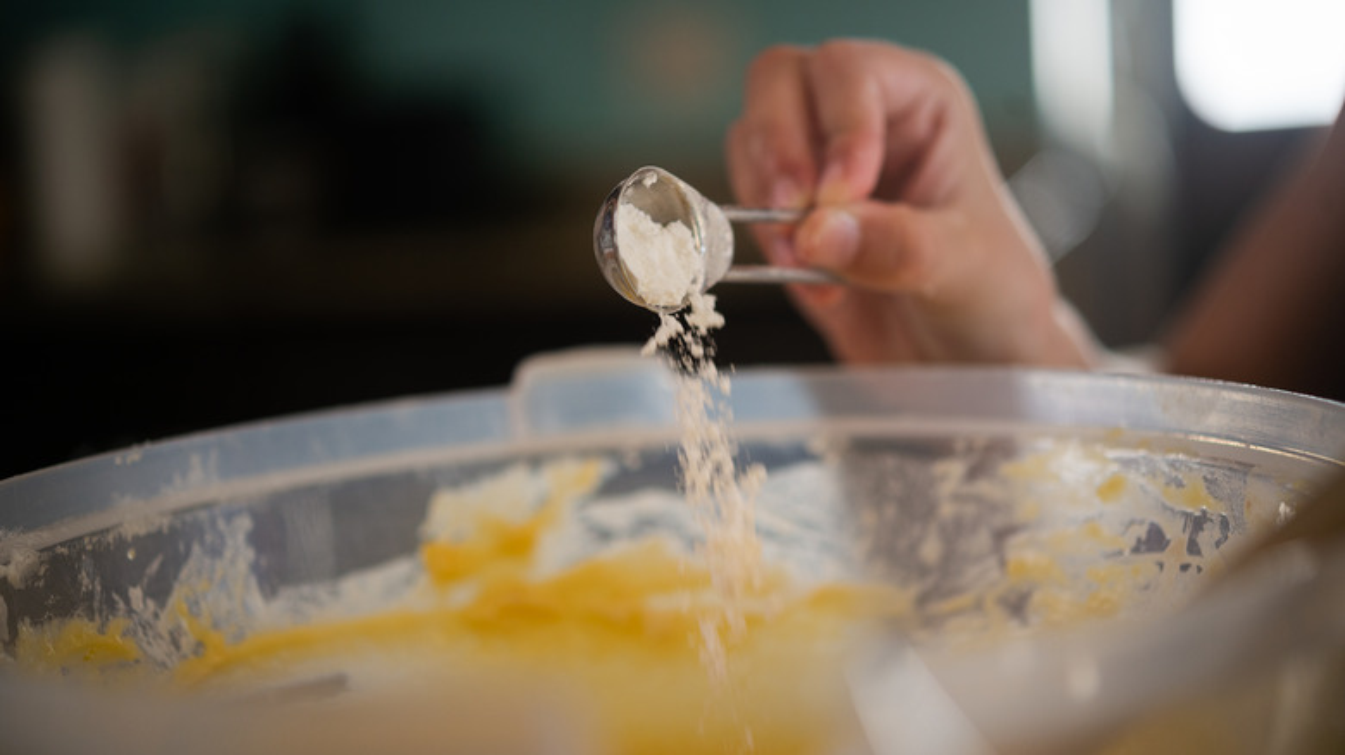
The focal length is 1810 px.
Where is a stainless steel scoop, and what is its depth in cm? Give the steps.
Position in the image: (702, 230)
Opposite edges: (599, 216), (840, 281)
Size in the image = √((840 - 599)² + (281 - 216)²) = 250 px
Physical size ≈ 6.8 cm
Depth = focal length × physical size / size in the image = 1810 × 6.8 / 250 = 49.2 cm
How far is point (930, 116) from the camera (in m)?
0.63
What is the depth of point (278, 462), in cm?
50.8
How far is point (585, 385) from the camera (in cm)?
54.2
